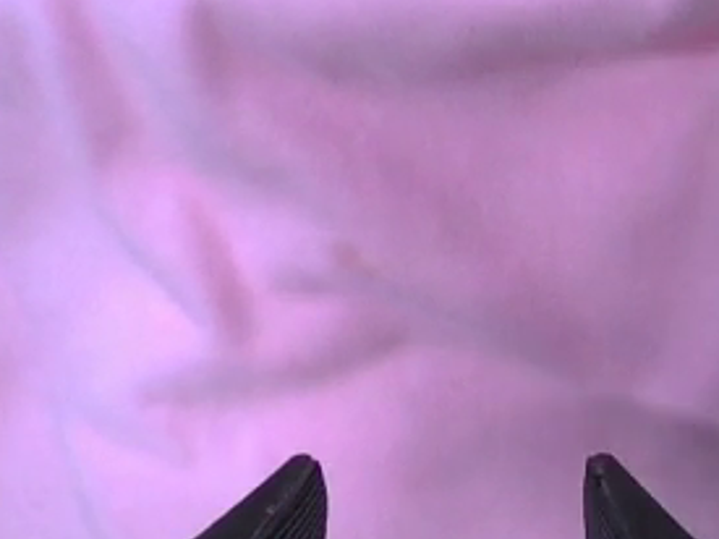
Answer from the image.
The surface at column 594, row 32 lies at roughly 0.147 m from the camera.
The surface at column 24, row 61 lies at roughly 0.183 m from the camera.
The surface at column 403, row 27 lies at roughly 0.153 m from the camera.
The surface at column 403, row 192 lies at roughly 0.166 m from the camera.
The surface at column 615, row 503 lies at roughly 0.120 m from the camera.
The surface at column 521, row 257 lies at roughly 0.162 m from the camera.
